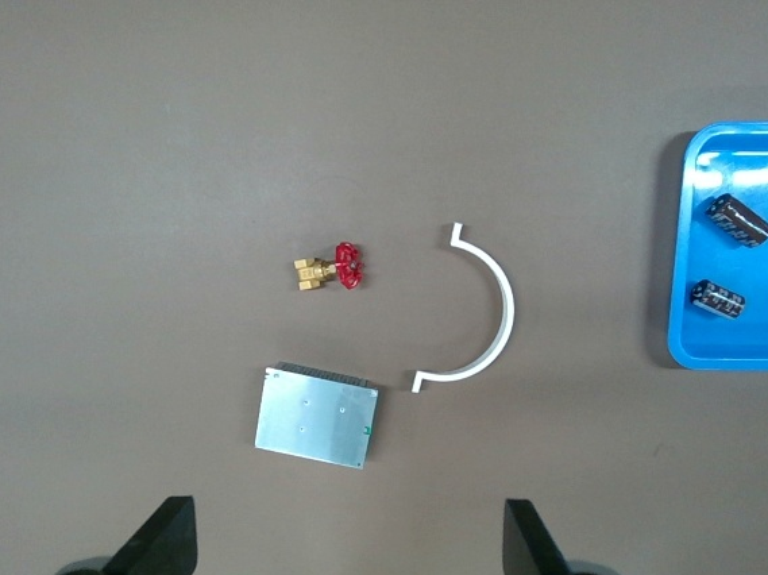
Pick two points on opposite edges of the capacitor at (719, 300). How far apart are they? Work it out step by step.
Physical size: about 5.6 cm
Edges: (692, 288), (741, 310)
Size in pixels = sqrt((741 - 692)^2 + (310 - 288)^2) = 54 px
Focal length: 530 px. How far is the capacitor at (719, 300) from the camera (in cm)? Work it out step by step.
Distance from the camera = focal length * physical size / size in pixels = 530 * 5.6 / 54 = 55.0 cm
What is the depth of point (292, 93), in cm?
57.8
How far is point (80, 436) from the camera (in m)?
0.66
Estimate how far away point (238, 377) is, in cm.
63.5
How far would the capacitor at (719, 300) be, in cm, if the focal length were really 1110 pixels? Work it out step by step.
Distance from the camera = focal length * physical size / size in pixels = 1110 * 5.6 / 54 = 115.1 cm
